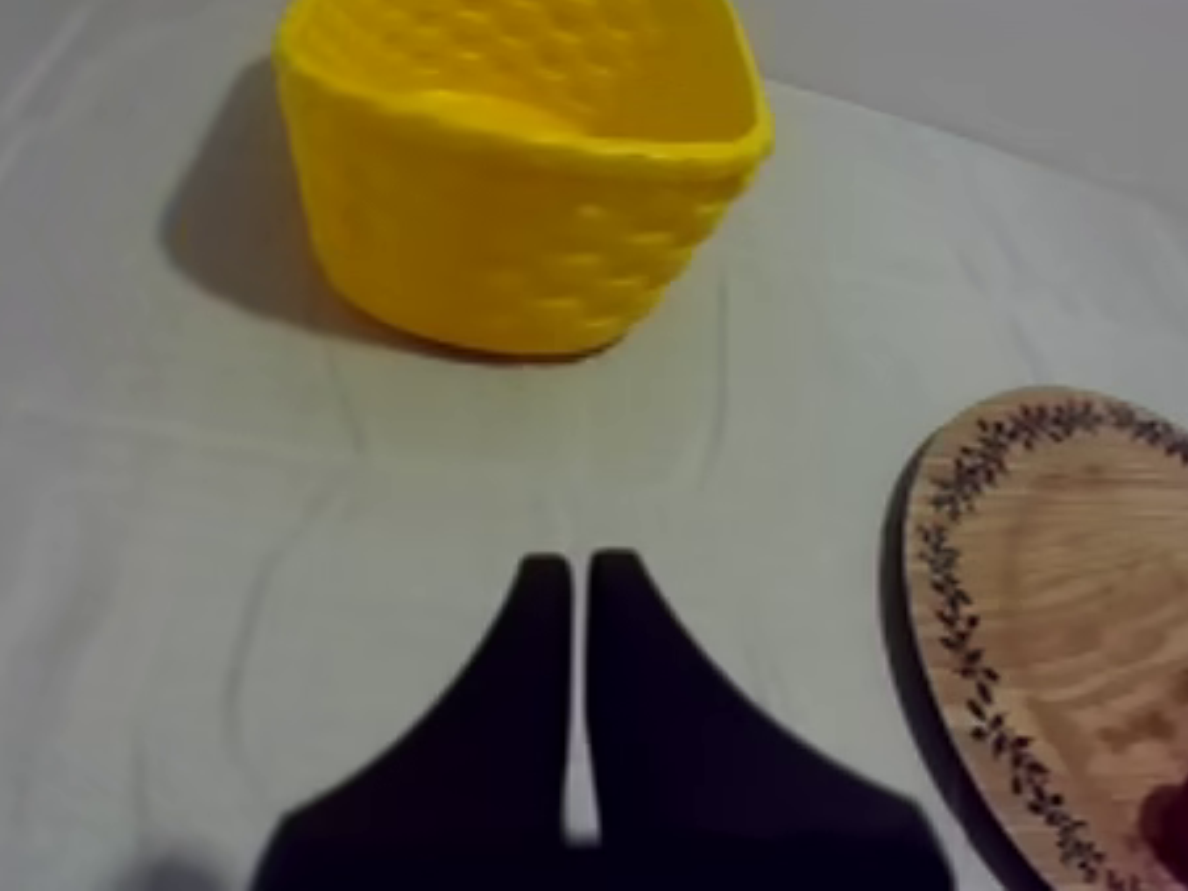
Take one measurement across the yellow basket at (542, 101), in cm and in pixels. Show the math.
Actual size ~ 17.0 cm
Edge pixels: (276, 50), (721, 210)
Size in pixels = sqrt((721 - 276)**2 + (210 - 50)**2) = 473 px
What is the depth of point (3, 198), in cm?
41.3
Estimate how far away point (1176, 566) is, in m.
0.430
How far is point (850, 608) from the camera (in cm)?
36.7
